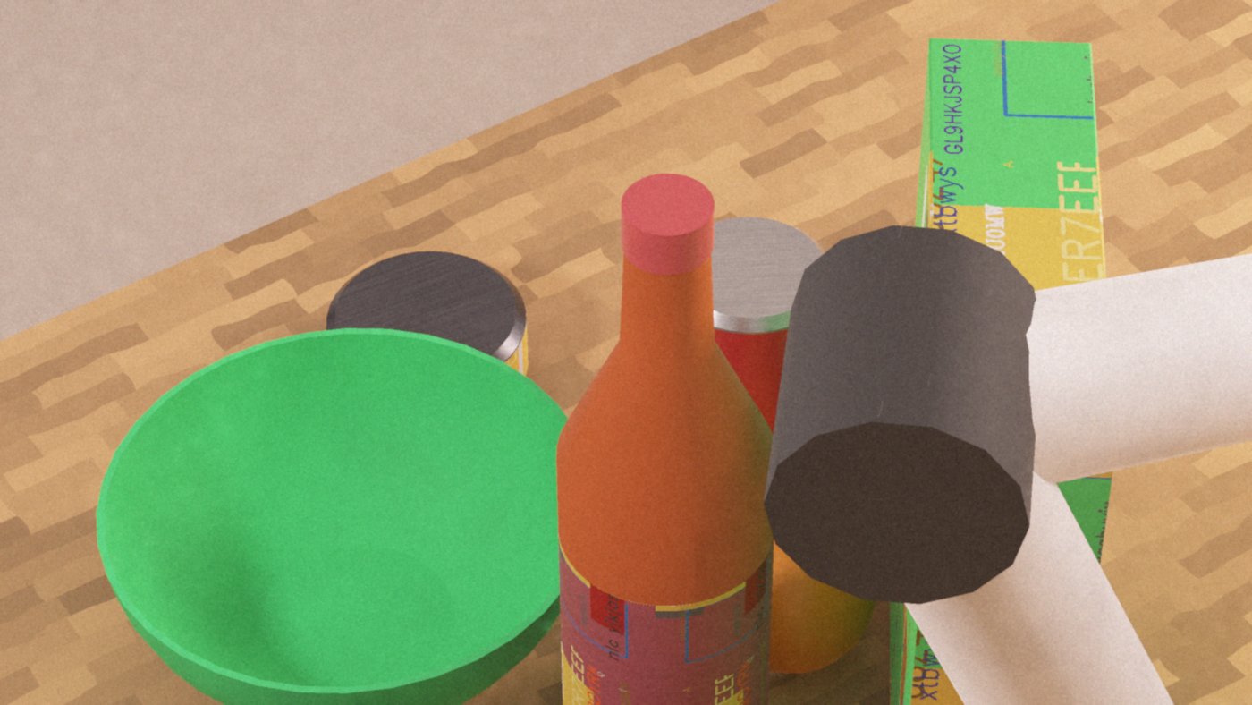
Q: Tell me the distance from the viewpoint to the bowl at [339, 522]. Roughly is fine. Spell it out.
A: one hundred thirty-nine centimetres
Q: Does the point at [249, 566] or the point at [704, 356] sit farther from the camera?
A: the point at [249, 566]
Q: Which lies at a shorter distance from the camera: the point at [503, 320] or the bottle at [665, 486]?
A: the bottle at [665, 486]
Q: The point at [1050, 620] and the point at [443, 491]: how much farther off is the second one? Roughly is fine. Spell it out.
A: fifty-six centimetres
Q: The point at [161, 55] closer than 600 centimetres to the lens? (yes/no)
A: yes
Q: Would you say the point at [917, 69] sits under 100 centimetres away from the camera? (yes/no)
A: no
